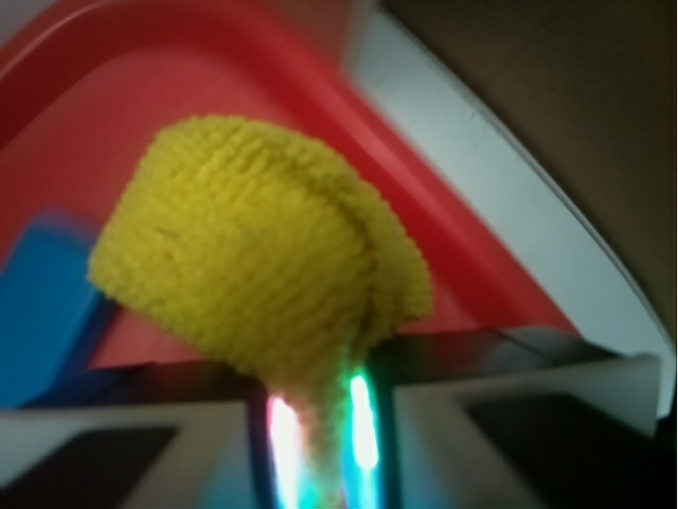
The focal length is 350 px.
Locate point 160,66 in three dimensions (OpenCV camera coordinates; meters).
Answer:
(-0.061, -0.073, 0.127)

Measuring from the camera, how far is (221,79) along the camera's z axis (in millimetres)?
128

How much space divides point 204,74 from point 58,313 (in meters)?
0.098

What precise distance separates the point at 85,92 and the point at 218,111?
0.052 m

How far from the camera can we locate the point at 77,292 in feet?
0.356

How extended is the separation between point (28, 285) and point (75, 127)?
5.9 cm

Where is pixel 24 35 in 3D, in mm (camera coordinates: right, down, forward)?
(-105, -79, 107)

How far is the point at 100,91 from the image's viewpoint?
0.124m

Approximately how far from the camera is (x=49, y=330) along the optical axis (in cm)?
10.6

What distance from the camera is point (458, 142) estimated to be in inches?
5.54

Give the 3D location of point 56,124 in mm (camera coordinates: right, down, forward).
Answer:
(-98, -50, 121)

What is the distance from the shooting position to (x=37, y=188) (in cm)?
11.8

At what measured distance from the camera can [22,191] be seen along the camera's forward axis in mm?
117

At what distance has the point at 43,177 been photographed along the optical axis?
119 millimetres

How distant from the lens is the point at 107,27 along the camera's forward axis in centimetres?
11.8
